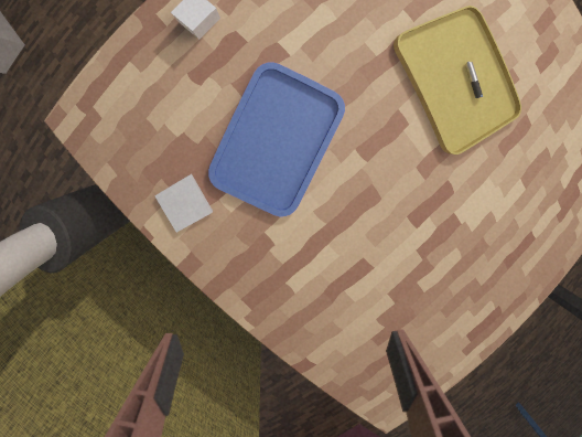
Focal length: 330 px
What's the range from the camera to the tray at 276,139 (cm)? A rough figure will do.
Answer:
About 34 cm.
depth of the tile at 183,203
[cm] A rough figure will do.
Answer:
About 34 cm.
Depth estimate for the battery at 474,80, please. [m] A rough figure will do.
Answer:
About 0.32 m.
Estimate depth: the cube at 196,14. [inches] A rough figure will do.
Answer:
About 11 in.
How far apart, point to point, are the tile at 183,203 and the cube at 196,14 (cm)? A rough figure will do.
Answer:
About 20 cm.
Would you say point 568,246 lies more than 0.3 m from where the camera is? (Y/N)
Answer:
Y.
